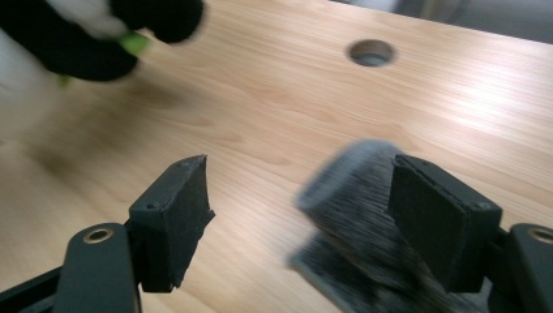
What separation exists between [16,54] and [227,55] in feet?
0.603

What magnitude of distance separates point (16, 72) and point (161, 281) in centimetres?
20.5

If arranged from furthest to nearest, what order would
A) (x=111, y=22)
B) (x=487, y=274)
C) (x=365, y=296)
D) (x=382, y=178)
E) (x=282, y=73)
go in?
(x=282, y=73) → (x=111, y=22) → (x=365, y=296) → (x=382, y=178) → (x=487, y=274)

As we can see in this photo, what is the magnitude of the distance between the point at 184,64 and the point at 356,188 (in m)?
0.265

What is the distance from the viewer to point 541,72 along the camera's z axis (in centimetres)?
25.1

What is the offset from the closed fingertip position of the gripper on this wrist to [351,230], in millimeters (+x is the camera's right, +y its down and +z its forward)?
(26, 25, 17)

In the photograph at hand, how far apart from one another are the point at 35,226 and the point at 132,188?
2.94 inches

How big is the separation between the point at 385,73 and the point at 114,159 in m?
0.262

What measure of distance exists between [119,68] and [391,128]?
0.728ft

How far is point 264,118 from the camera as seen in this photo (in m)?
0.255

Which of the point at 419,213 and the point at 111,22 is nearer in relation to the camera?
the point at 419,213

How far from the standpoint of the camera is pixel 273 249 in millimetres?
183

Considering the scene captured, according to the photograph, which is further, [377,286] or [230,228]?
[230,228]

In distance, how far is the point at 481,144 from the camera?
213mm

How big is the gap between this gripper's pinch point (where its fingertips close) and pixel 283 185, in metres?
0.100

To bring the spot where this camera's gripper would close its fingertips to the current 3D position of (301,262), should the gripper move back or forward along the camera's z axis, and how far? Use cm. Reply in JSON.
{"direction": "forward", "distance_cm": 6.0}

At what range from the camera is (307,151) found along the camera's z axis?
22.7 cm

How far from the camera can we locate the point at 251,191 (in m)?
0.212

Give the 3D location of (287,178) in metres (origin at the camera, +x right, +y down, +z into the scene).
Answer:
(0.009, 0.016, 0.215)

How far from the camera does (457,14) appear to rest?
4.506ft

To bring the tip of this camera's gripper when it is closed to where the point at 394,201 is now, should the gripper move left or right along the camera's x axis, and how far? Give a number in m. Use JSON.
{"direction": "right", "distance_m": 0.033}

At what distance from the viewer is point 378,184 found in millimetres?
128

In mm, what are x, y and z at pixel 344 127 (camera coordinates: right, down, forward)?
(59, -25, 238)

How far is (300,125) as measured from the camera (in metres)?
0.245

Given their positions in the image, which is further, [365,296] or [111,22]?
[111,22]

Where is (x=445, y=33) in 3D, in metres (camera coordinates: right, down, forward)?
(0.183, -0.134, 0.302)

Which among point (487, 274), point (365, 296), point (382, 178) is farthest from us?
point (365, 296)
